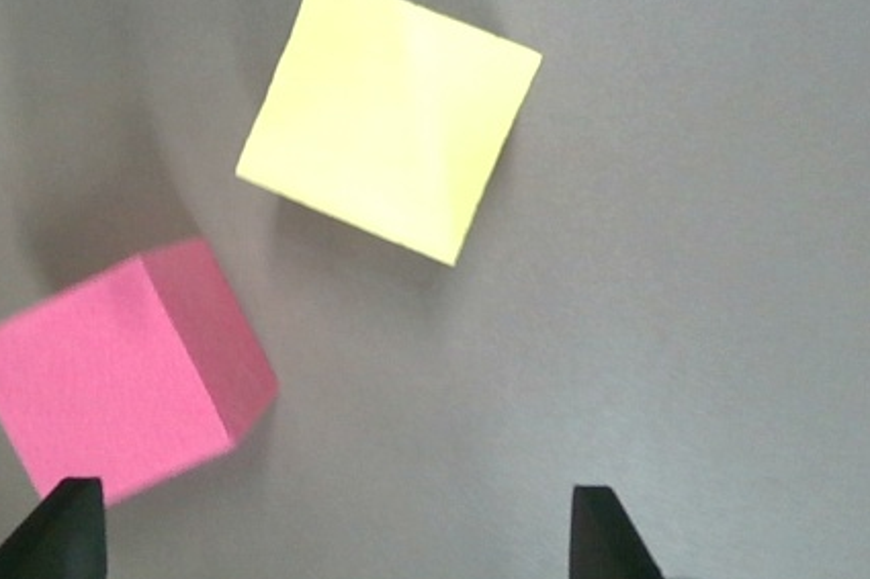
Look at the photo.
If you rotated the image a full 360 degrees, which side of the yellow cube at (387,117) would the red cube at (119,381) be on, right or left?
left
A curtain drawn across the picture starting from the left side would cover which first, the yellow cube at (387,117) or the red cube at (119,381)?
the red cube
